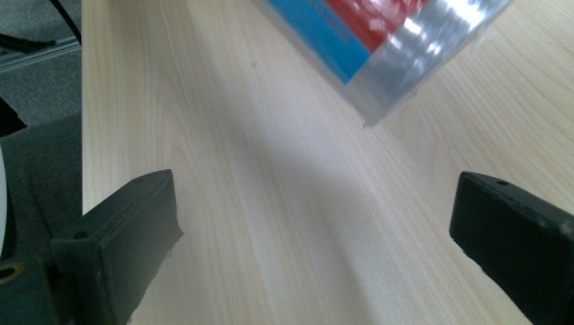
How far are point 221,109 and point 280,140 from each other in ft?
0.189

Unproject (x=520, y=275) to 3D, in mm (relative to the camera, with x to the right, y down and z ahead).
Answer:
(57, 27, 71)

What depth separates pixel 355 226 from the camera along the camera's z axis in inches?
7.46

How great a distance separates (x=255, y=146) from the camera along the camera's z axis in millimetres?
221

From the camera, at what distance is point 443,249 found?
0.179 metres

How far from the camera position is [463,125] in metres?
0.217

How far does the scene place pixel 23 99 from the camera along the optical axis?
1180 millimetres

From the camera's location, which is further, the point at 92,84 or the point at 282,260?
the point at 92,84

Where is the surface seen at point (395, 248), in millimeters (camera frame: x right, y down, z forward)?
(68, 53, 182)

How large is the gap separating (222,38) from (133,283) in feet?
0.832

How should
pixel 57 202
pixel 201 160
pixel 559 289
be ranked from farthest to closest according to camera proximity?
pixel 57 202 → pixel 201 160 → pixel 559 289

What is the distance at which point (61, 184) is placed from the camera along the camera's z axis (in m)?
0.312

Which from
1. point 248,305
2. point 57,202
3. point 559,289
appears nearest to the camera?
point 559,289

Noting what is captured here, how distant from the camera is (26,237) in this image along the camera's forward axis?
29.6 centimetres

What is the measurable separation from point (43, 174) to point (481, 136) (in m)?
0.413

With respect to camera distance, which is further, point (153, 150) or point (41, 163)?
point (41, 163)

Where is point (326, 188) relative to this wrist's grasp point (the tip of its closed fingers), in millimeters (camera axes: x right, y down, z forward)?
(19, 12, 90)

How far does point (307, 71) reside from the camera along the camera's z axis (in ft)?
0.821

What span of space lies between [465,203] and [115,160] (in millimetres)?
228

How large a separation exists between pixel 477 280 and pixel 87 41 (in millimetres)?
377

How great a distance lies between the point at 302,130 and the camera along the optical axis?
0.224 metres

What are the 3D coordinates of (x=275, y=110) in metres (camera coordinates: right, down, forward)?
(-0.009, -0.041, 0.234)

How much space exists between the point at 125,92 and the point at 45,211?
0.169 meters

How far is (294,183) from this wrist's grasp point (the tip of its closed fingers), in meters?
0.094

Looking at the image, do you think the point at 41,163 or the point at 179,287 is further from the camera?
the point at 41,163

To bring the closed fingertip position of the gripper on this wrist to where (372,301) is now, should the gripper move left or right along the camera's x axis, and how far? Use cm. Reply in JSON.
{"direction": "right", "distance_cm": 4.1}

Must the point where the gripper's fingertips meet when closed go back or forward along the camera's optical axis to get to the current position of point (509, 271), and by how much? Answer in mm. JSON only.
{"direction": "back", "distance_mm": 39}
